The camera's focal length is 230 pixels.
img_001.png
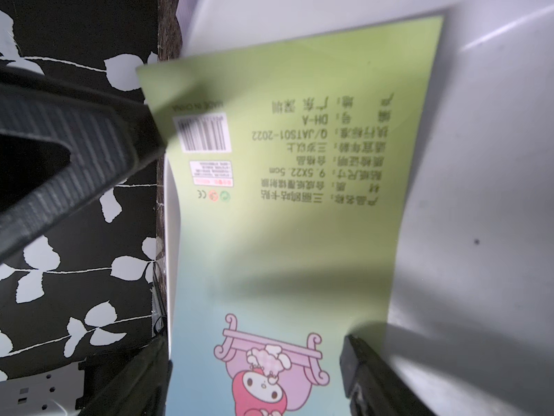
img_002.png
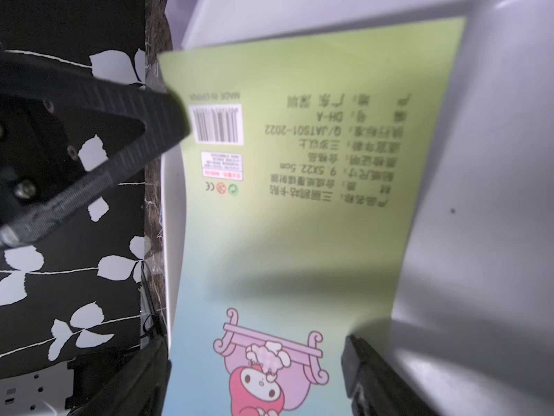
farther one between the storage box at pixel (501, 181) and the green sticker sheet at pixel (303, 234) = the green sticker sheet
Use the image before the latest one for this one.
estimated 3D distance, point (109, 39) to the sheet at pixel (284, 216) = 64.0 cm
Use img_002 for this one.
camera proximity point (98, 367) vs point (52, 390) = point (52, 390)
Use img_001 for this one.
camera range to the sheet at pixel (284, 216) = 8.2 cm
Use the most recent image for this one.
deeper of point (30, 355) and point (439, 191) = point (30, 355)
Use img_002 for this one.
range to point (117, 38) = 49.4 cm
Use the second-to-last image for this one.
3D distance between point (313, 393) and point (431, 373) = 4.2 cm
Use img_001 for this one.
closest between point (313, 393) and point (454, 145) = point (454, 145)
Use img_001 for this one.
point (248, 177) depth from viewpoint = 7.9 cm
